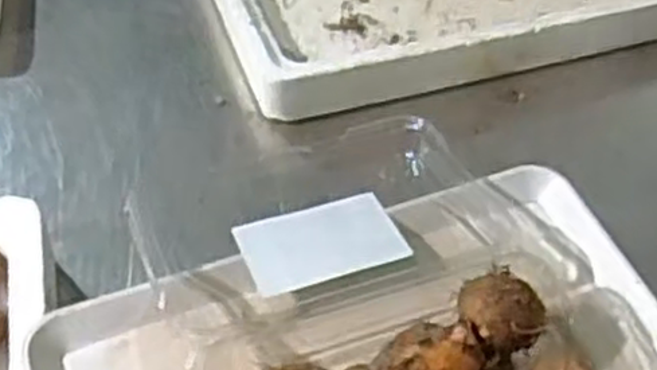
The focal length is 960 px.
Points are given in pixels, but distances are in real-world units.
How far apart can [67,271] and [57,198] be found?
66 millimetres

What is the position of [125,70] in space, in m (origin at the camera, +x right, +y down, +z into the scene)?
(-0.159, -0.090, 0.782)

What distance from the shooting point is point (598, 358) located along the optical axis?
0.48 m

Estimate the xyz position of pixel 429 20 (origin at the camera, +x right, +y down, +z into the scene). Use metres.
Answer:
(0.086, -0.137, 0.805)

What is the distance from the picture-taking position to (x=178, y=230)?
2.158 ft

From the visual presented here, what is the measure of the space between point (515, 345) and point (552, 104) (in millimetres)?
386

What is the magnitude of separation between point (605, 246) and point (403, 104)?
26.8 centimetres

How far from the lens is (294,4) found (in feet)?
2.66

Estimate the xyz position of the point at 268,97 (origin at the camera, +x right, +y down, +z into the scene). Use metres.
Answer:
(-0.044, -0.065, 0.729)

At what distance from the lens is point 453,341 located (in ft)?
1.32

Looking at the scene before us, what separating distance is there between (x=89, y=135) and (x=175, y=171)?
7.7 cm

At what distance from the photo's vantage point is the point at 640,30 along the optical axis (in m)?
0.78

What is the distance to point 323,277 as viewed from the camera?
480 mm

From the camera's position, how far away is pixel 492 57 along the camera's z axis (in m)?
0.76

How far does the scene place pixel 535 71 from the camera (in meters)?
0.78

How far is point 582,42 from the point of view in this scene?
774 mm
